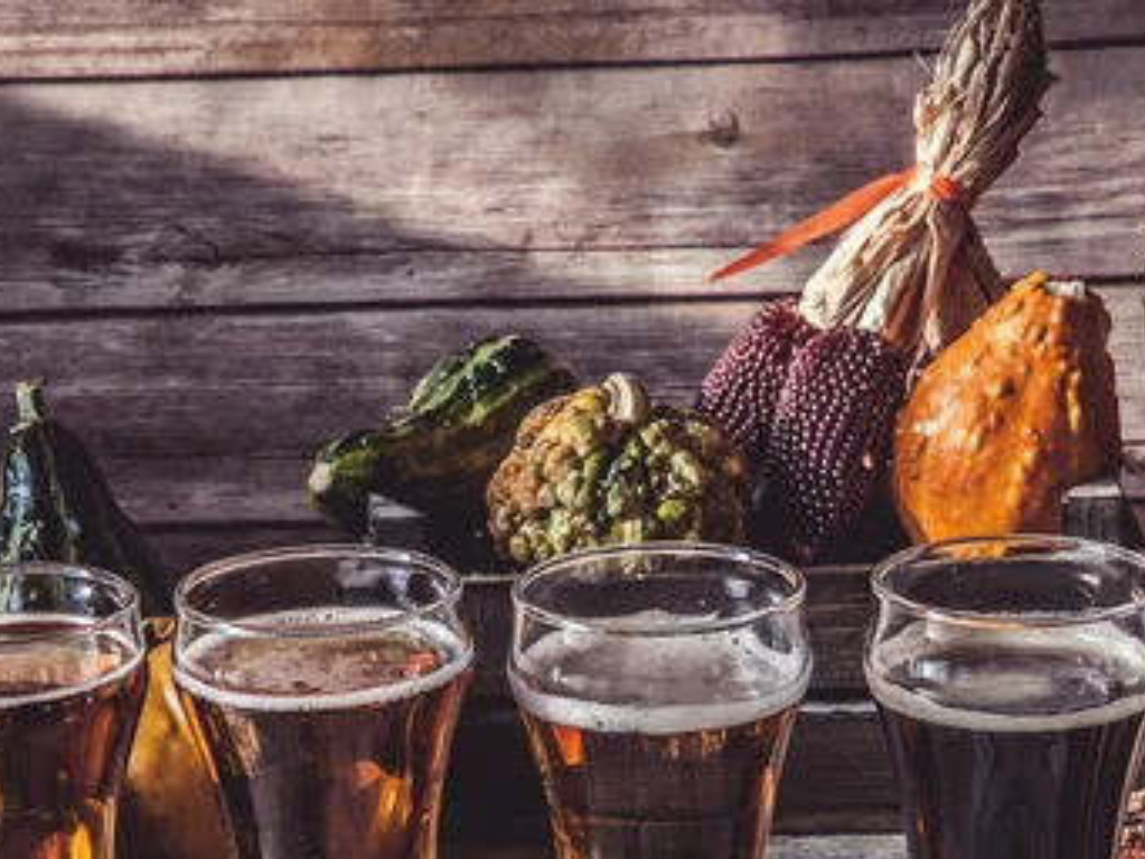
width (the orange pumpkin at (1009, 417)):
52 mm
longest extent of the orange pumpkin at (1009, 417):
76 mm
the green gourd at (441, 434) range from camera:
1011 mm
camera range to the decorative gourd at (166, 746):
951 mm
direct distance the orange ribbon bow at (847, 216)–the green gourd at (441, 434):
132 mm
